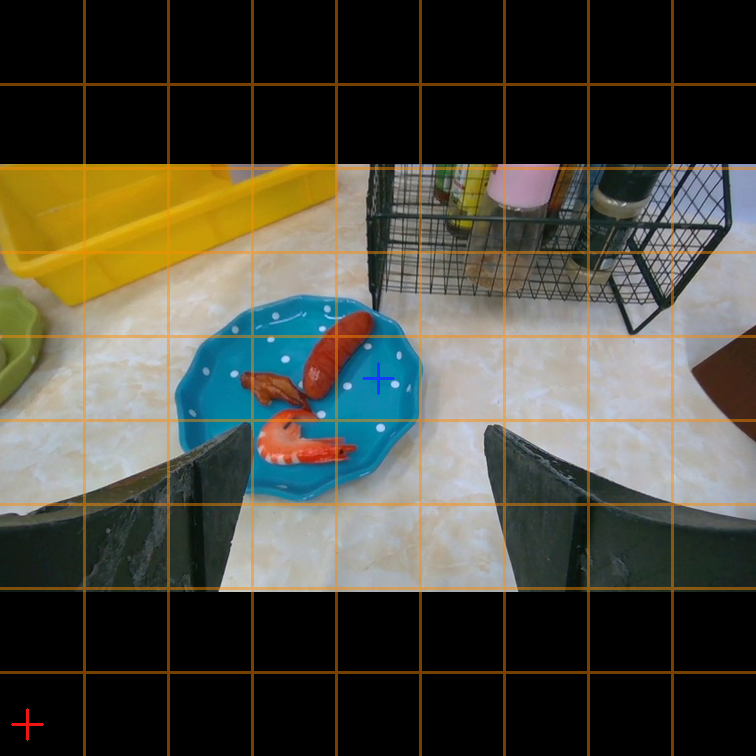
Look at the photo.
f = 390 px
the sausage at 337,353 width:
2.9 centimetres.
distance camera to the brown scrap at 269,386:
30.4 centimetres.
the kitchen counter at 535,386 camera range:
33.1 centimetres.
